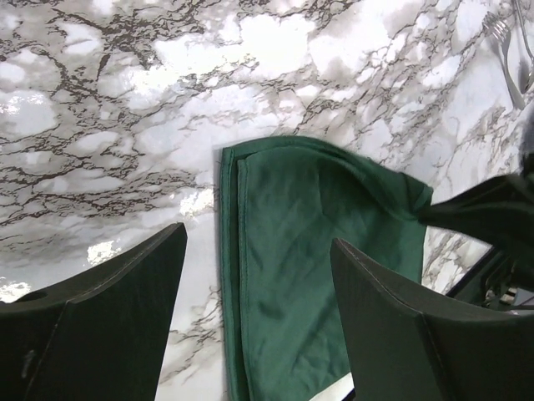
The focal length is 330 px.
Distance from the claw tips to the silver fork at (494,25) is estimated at 43.3 cm.
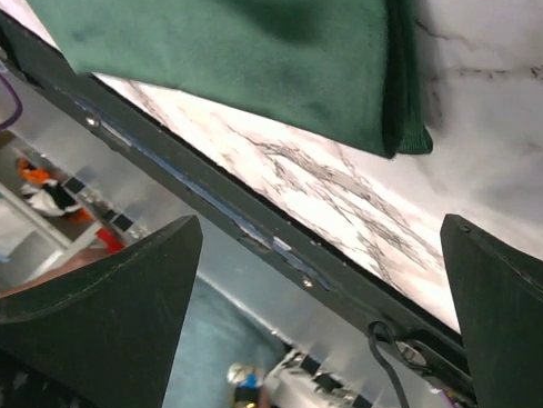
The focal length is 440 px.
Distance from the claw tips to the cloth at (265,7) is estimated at 7.3 cm.
